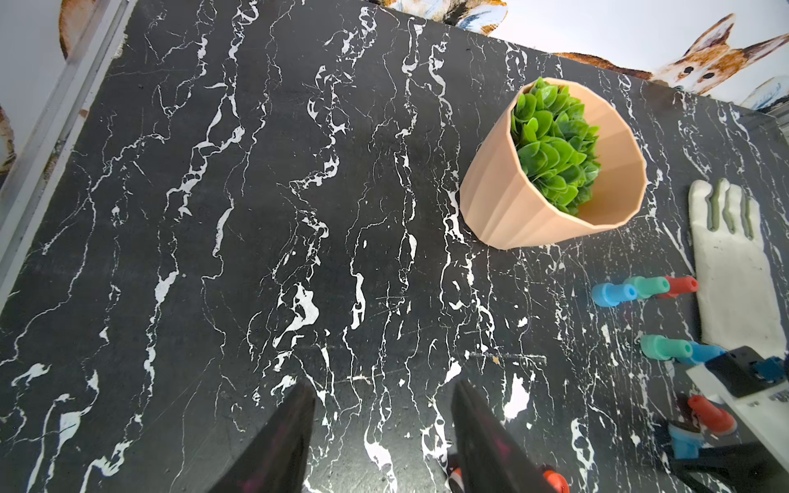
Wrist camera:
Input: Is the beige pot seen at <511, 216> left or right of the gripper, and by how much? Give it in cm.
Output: 11.1 to the right
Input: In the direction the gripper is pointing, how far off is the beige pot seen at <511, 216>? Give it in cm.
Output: 16.4
